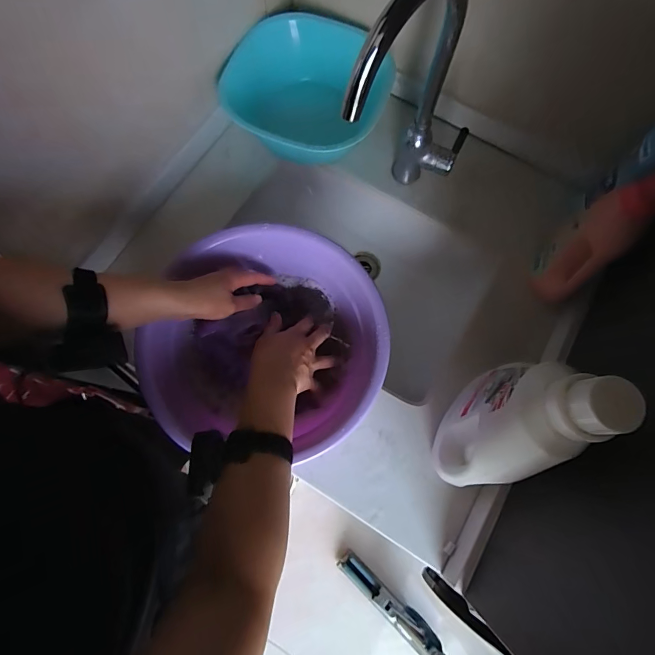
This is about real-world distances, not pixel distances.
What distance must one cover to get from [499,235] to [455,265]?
0.107 metres

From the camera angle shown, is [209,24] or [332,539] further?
[332,539]

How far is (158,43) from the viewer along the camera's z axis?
1.760 feet

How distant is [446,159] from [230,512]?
0.605m

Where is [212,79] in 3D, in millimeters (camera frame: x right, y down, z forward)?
(-193, -415, 641)

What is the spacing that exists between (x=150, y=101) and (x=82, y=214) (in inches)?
7.74

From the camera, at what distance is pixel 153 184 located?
2.038 feet

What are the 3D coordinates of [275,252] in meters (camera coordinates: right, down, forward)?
(-0.079, -0.113, 0.574)

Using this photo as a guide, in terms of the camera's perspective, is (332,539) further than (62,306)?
Yes

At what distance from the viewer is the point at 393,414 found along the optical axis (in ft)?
1.909

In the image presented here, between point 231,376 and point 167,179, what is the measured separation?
373 mm

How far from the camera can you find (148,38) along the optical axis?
521 mm

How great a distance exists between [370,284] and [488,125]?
1.494ft

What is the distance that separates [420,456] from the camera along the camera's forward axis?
56.5 cm

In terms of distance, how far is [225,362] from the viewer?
563 mm

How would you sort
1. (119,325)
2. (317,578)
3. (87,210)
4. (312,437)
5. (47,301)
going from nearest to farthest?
(47,301)
(119,325)
(312,437)
(87,210)
(317,578)

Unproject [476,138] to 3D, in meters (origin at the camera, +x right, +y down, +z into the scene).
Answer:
(0.286, -0.362, 0.732)

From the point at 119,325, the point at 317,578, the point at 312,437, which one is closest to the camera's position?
the point at 119,325

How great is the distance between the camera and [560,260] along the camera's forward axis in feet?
1.854

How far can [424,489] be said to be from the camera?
554mm

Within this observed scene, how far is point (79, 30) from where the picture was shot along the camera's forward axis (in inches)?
17.85

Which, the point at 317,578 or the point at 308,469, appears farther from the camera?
the point at 317,578

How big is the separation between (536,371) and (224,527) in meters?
0.340
